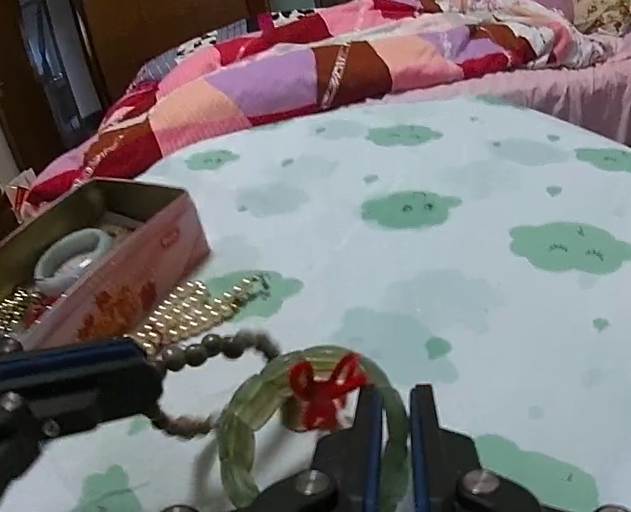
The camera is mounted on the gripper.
From where this photo was taken, how far away is the spot at x=138, y=20 (mm)?
~2739 millimetres
I'm wondering how far the spot at x=614, y=328 is from the spot at x=416, y=480. (in mm)
~138 millimetres
Is the distance from the camera to the spot at x=223, y=3 greater than the distance to the spot at x=614, y=328? Yes or no?
yes
Depth of the spot at x=456, y=393 minus depth of the spot at x=416, y=480 (mm)?
~82 millimetres
camera to the spot at x=150, y=460 distance pls
(in mm)
~169 millimetres
Need depth of the spot at x=48, y=136 from the camera. (in mm)
~3342 millimetres
